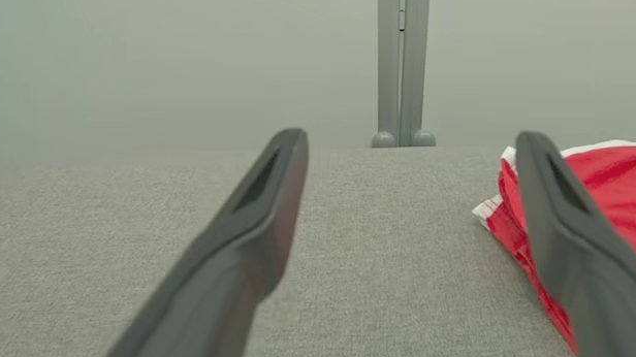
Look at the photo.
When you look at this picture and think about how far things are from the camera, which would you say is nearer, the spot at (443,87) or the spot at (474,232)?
The spot at (474,232).
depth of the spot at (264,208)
About 8.5 centimeters.
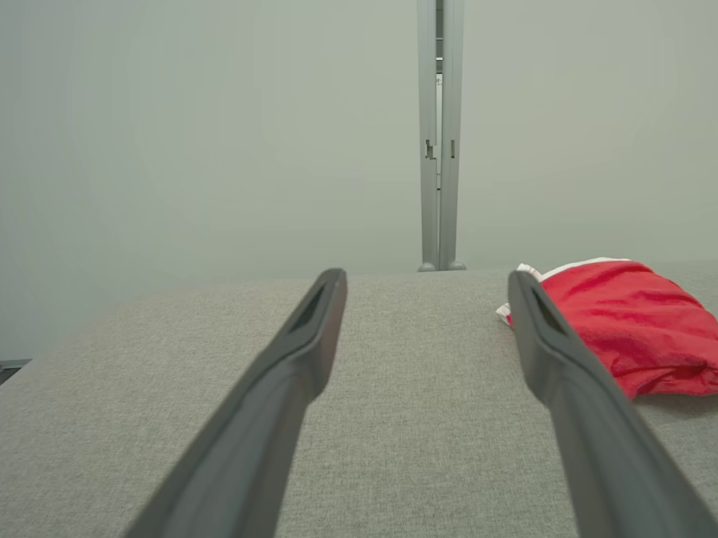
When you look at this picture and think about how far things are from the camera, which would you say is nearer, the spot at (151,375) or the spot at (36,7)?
The spot at (151,375).
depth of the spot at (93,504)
About 26.4 centimeters.
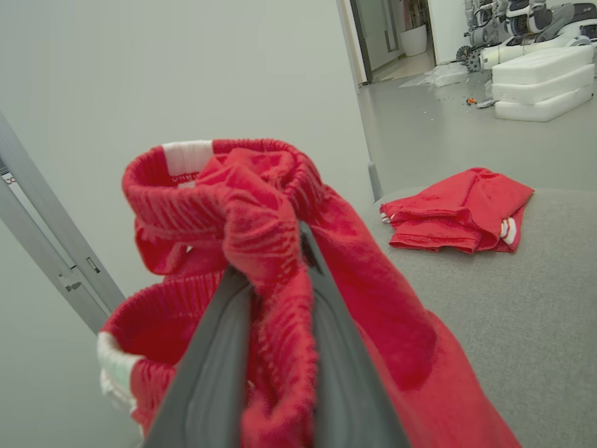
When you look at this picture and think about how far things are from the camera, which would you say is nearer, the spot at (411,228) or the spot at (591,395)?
The spot at (591,395).
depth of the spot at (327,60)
About 93.2 centimeters.
